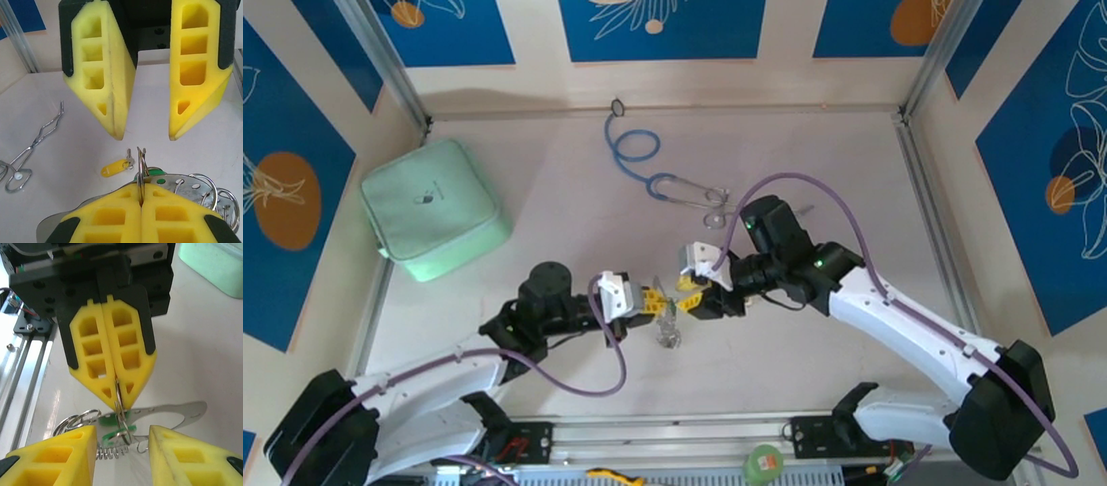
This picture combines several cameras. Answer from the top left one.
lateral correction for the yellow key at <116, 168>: Left
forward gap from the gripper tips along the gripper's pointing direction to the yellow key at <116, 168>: 8 in
